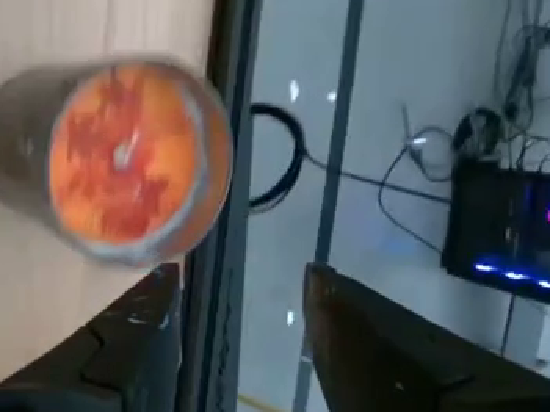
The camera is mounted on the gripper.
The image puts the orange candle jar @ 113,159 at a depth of 18cm.
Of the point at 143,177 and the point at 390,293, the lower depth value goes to the point at 143,177.
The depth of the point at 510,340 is 262cm.
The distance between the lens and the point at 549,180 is 205cm.
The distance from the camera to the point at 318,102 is 163cm.
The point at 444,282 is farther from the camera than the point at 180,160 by 220cm.
